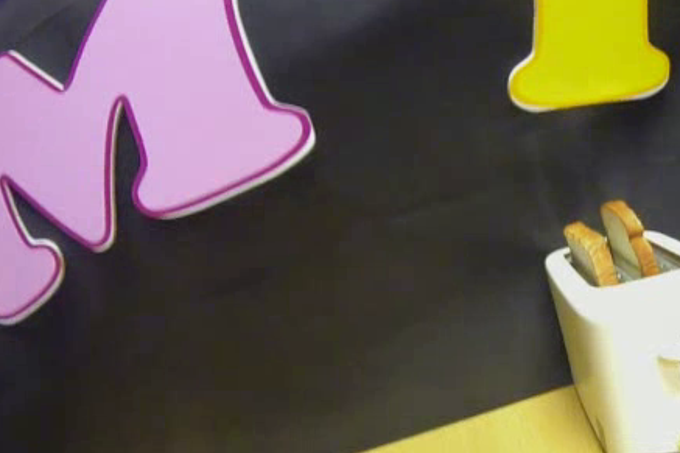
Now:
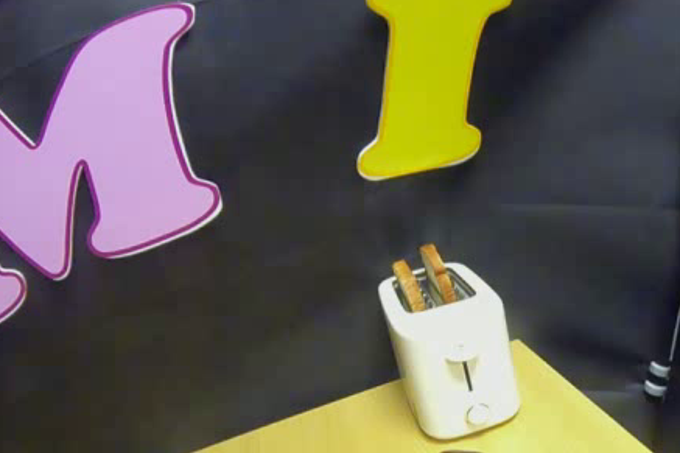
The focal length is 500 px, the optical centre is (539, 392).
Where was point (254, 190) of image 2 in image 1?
[365, 125]
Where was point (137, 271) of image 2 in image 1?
[211, 239]
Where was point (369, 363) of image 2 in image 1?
[533, 362]
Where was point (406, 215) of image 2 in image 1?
[579, 165]
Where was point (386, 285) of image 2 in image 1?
[557, 257]
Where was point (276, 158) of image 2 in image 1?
[391, 78]
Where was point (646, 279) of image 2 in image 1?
out of view
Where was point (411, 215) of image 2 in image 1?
[585, 165]
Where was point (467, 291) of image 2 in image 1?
[675, 261]
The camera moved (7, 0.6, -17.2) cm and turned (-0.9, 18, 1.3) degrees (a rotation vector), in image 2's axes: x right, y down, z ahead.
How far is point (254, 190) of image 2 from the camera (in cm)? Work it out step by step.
Match in image 1: (365, 125)
Lens distortion: too large to triangulate
Estimated depth ≈ 42.6 cm
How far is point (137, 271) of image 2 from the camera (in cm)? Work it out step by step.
Match in image 1: (211, 239)
Lens distortion: too large to triangulate
Estimated depth ≈ 38.9 cm
